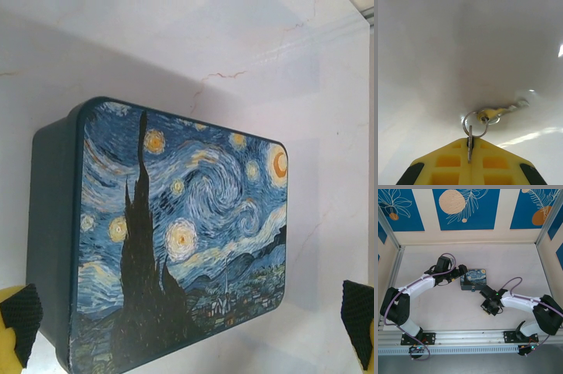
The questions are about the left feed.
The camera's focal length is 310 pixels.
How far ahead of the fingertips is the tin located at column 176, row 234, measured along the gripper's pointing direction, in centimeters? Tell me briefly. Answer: Looks like 6.9 cm.
